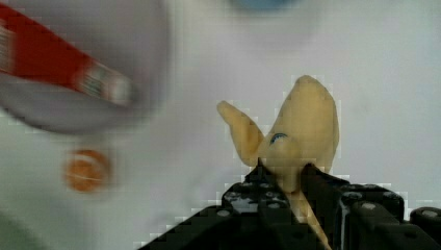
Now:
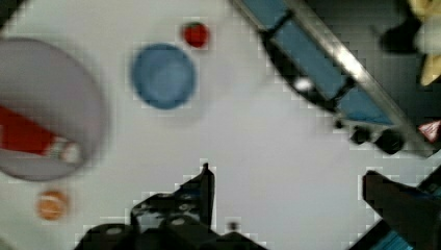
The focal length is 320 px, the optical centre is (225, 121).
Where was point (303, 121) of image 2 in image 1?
hidden
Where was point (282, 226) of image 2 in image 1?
out of view
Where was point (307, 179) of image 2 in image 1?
out of view
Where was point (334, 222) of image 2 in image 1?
out of view
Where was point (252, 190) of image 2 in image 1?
out of view
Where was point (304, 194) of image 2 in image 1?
out of view
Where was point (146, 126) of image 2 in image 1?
out of view
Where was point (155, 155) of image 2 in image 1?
out of view
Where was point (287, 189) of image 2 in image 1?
out of view
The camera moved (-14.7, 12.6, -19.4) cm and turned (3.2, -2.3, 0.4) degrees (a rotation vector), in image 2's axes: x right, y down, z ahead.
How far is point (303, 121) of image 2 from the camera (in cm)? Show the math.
Same point in image 1: hidden, so can't triangulate
Depth ≈ 55.4 cm
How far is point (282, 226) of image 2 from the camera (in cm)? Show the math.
Same point in image 1: out of view, so can't triangulate
Depth ≈ 54.5 cm
